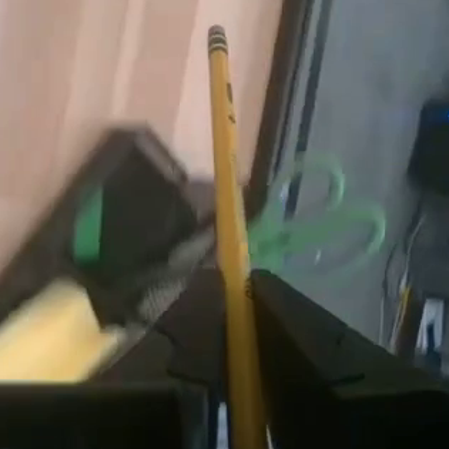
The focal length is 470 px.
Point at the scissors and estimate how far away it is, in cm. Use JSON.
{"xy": [281, 237], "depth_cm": 28.5}
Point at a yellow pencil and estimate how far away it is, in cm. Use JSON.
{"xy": [245, 398], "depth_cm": 8.3}
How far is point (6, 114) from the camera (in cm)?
27.4
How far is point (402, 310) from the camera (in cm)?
278.2
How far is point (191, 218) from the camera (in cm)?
31.6
